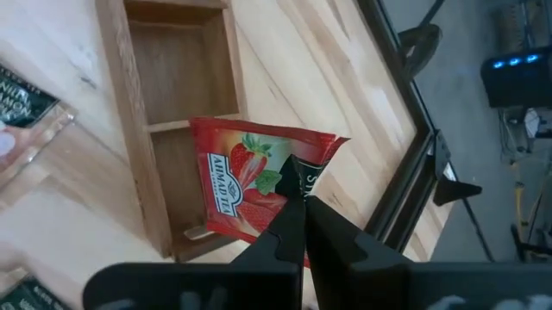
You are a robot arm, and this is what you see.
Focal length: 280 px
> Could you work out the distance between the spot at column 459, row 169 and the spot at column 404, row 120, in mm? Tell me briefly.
Close to 2586 mm.
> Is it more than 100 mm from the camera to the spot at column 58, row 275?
yes
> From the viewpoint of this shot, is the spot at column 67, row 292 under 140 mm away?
no
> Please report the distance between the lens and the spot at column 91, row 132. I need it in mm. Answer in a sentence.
The camera is 191 mm from the spot at column 91, row 132.
